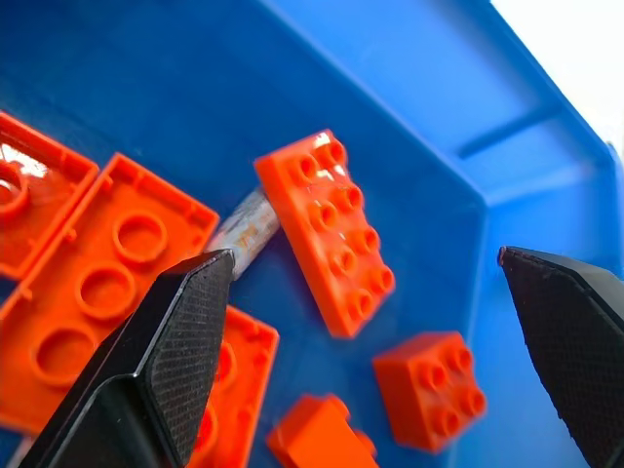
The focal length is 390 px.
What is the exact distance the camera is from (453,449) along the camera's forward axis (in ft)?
0.472

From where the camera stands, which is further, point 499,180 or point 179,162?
point 499,180

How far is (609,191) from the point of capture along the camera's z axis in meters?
0.149

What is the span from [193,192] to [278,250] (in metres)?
0.034

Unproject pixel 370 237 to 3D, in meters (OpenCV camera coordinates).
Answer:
(0.022, 0.001, 0.132)

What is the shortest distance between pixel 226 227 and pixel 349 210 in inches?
1.59

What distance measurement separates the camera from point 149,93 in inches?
4.73

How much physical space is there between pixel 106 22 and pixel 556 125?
173 mm

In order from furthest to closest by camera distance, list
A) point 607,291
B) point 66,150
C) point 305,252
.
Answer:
1. point 305,252
2. point 66,150
3. point 607,291

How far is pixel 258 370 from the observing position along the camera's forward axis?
10.6 centimetres

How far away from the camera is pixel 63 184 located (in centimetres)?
9.4

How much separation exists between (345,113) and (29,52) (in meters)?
0.104

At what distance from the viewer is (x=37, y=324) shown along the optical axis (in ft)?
0.269

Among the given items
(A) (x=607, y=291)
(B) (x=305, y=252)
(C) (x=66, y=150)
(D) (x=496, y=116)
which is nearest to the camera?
(A) (x=607, y=291)

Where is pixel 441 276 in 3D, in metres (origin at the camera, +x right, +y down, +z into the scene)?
(0.058, 0.018, 0.167)

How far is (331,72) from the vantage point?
0.155 meters

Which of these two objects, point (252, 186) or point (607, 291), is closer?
point (607, 291)

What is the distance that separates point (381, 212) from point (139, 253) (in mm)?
95

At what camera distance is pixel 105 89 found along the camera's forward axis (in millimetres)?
113

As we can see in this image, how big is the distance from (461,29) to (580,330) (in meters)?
0.116

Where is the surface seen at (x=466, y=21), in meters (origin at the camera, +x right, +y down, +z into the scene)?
(0.057, -0.076, 0.137)

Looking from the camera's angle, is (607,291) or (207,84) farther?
(207,84)

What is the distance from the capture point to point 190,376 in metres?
0.070
